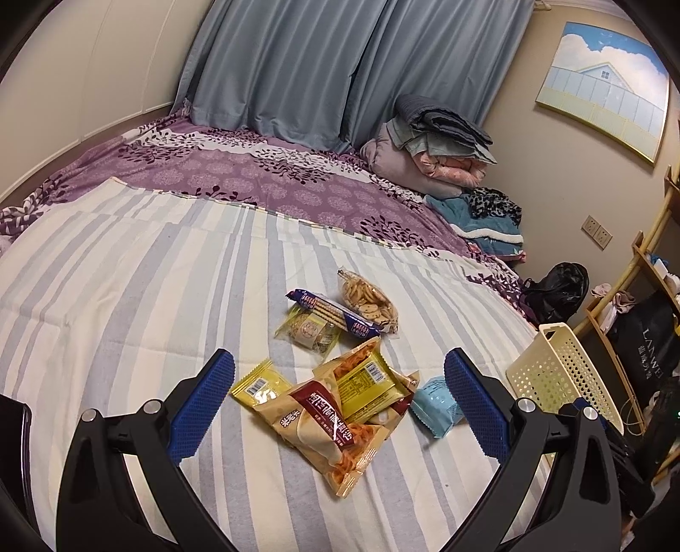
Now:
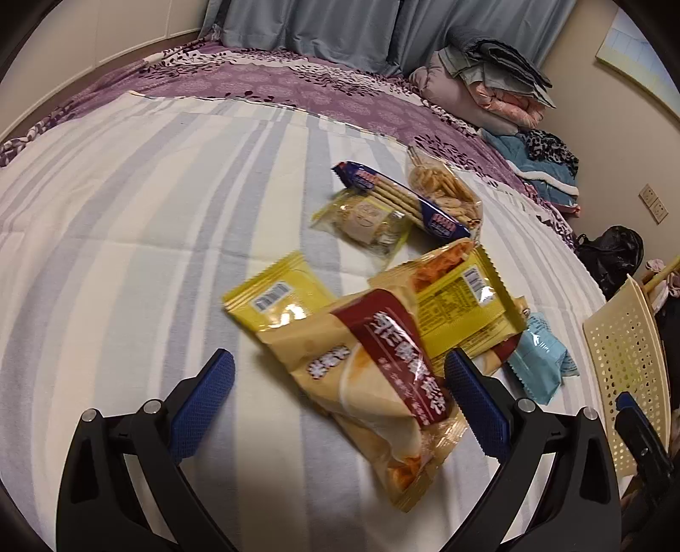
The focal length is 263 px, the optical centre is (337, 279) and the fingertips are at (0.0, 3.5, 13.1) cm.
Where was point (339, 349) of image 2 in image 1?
[295, 412]
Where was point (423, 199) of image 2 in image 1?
[350, 309]
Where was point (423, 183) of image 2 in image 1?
[350, 296]
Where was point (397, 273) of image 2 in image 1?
[329, 366]
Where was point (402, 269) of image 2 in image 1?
[332, 363]
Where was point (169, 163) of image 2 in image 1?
[170, 284]
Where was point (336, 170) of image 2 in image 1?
[288, 296]
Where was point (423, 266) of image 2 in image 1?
[344, 361]
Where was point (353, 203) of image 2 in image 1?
[300, 321]
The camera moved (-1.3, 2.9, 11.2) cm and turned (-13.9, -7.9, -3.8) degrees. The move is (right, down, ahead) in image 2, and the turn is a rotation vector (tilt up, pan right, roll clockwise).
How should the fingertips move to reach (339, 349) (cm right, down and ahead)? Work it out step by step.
In image 1: (295, 412)
Lens distortion: too large to triangulate
Depth by eye: about 10.4 cm
Right of the camera = (x - centre x) * depth / focal length = (339 - 337) * 10.4 / 263 = 0.1 cm
Down from the camera = (y - centre y) * depth / focal length = (349 - 279) * 10.4 / 263 = 2.8 cm
From the fingertips = (right, down, depth) - fingertips = (0.1, 2.8, 10.4) - (0.0, 3.5, 13.1) = (0.1, -0.7, -2.7) cm
If I closed now, would that point be between the fingertips? maybe
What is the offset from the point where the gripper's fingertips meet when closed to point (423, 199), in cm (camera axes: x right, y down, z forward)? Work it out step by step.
In image 1: (350, 309)
Lens distortion: too large to triangulate
Depth by eye: about 18.4 cm
Right of the camera: about 6.5 cm
Down from the camera: about -6.0 cm
From the fingertips = (right, down, depth) - fingertips = (6.5, -6.0, 18.4) - (0.0, 3.5, 13.1) = (6.5, -9.5, 5.3) cm
If I closed now, would that point be between the fingertips? no
